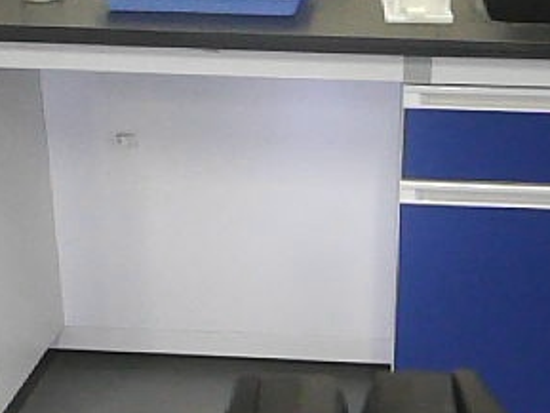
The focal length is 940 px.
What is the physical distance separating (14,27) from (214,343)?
2.702ft

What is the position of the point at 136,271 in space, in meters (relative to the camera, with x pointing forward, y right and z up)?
(1.896, -0.274, -0.129)

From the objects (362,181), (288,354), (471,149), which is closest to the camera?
(471,149)

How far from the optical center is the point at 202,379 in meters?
1.901

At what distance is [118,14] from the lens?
142.9cm

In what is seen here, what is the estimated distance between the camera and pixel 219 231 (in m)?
1.838

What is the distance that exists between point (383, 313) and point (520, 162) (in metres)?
0.602

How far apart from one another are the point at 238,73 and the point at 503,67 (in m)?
0.374

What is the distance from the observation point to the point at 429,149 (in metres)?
1.348

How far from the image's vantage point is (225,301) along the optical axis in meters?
1.892

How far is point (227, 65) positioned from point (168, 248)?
61.8 cm

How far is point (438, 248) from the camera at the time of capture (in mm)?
1401

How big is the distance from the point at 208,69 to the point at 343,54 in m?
0.194

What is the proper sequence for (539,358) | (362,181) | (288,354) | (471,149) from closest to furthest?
1. (471,149)
2. (539,358)
3. (362,181)
4. (288,354)

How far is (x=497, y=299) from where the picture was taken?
141.7cm

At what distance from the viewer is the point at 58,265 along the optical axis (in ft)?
6.275

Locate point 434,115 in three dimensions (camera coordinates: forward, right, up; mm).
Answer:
(1328, 229, 131)

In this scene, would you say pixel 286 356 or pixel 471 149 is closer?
pixel 471 149

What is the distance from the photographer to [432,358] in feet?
4.843

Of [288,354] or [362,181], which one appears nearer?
[362,181]

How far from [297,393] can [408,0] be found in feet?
4.378

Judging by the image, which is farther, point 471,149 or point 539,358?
point 539,358

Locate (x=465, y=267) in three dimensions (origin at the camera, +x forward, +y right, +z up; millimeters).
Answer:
(1406, 289, -93)
